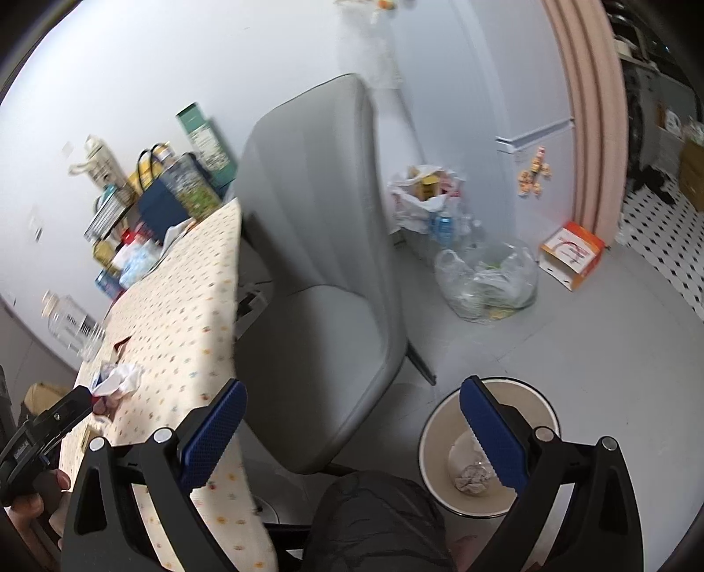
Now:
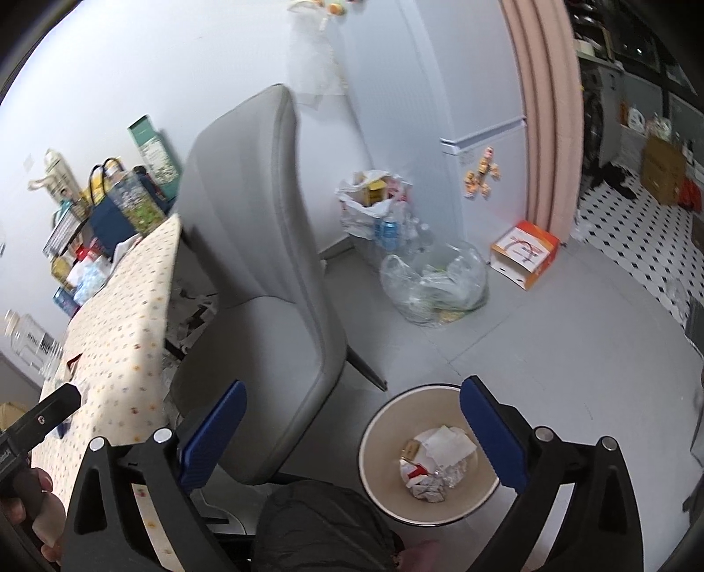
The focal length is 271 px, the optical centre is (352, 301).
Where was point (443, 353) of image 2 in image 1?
[492, 350]
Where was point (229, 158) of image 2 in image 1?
[294, 145]
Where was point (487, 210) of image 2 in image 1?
[538, 210]
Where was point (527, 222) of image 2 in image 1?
[574, 223]
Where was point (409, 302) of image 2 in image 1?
[462, 298]
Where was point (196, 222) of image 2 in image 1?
[254, 209]
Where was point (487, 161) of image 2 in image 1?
[539, 161]
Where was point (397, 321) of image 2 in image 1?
[447, 317]
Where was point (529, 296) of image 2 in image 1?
[574, 297]
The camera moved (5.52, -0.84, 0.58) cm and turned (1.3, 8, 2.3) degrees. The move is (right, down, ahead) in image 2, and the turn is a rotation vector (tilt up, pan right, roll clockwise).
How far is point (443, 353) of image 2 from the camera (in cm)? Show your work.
Same point in image 1: (492, 350)
Lens distortion: too large to triangulate
Depth ≈ 88.8 cm
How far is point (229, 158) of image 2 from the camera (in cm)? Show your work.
Same point in image 1: (294, 145)
Lens distortion: too large to triangulate
Depth ≈ 46.0 cm
